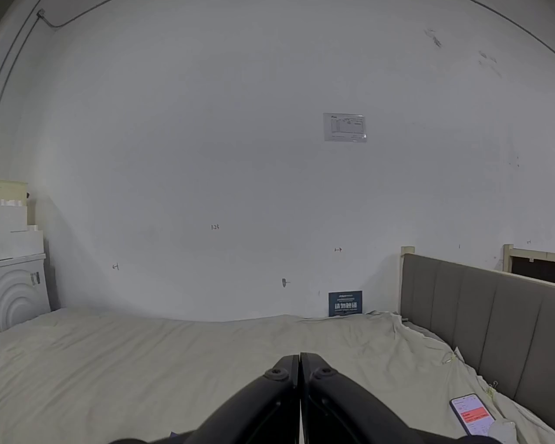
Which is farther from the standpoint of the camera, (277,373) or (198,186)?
(198,186)

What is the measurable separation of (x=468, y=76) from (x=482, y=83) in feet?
0.426

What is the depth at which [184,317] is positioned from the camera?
120.9 centimetres

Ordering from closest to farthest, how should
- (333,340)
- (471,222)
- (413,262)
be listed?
(333,340) → (413,262) → (471,222)

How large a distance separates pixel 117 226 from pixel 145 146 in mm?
474

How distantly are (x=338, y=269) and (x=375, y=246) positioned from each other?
0.732ft

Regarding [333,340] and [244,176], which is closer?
[333,340]

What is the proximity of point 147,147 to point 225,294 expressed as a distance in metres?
0.923

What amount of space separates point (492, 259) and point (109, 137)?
251.0 centimetres

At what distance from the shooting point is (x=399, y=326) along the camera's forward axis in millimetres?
834

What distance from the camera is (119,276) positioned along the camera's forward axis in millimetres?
1241

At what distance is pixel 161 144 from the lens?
125.6cm

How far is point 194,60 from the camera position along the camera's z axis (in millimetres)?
1269

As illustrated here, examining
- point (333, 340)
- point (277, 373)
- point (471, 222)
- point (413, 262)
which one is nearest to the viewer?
point (277, 373)

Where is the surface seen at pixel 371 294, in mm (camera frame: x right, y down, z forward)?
(483, 368, 1169)

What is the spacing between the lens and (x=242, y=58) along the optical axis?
125.5 centimetres

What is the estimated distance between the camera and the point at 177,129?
49.40 inches

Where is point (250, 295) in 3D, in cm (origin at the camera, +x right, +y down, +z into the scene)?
(-13.9, 36.2, 119.8)

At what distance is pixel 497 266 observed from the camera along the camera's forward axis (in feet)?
3.719

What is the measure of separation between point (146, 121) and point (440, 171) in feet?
5.590

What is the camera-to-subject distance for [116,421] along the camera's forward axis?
1.227 feet

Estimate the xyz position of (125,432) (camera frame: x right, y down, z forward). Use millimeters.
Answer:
(-358, 445, 344)

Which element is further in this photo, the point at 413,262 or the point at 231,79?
the point at 231,79
